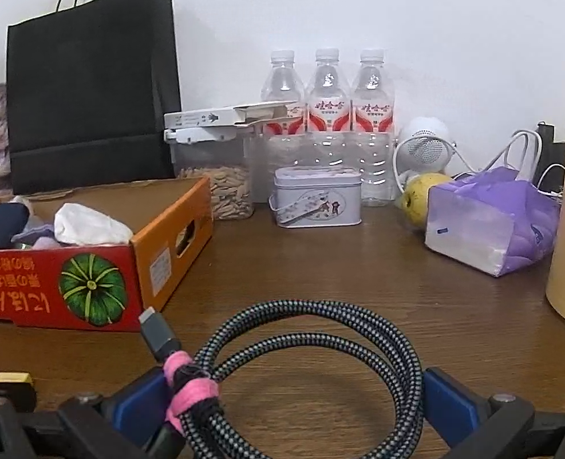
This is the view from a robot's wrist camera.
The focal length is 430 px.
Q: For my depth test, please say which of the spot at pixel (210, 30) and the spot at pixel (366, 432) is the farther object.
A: the spot at pixel (210, 30)
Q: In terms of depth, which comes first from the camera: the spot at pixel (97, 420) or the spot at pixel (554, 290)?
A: the spot at pixel (97, 420)
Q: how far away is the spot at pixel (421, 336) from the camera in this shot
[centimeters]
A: 27.6 centimeters
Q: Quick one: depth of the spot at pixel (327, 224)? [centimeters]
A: 51.1 centimeters
